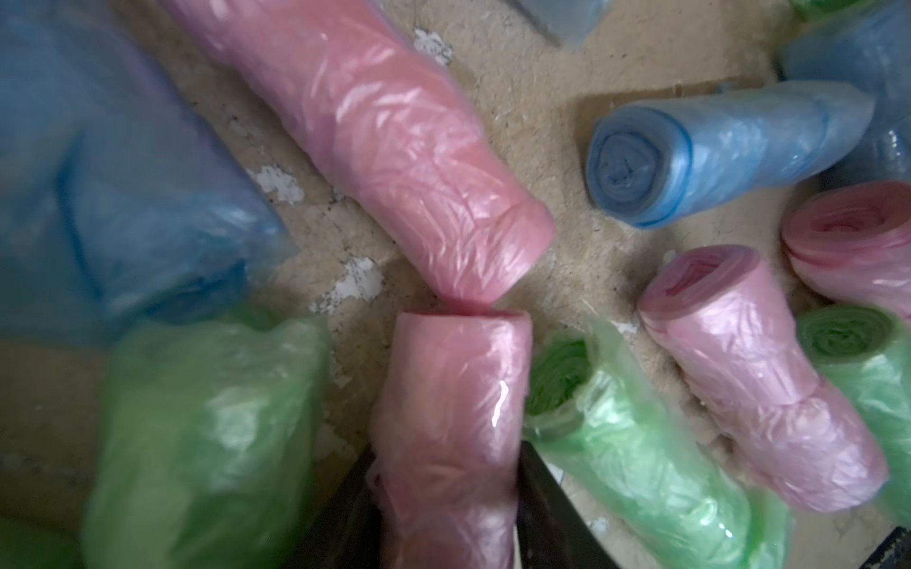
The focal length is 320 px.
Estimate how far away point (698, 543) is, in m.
0.098
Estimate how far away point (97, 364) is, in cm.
7.9
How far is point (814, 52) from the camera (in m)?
0.141
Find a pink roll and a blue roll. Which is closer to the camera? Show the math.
Pink roll: pixel (371, 107), depth ≈ 7.0 cm
Blue roll: pixel (678, 155), depth ≈ 9.0 cm
Comparison: 7.0 < 9.0
Answer: pink roll
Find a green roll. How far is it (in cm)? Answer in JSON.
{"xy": [602, 427], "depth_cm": 8.3}
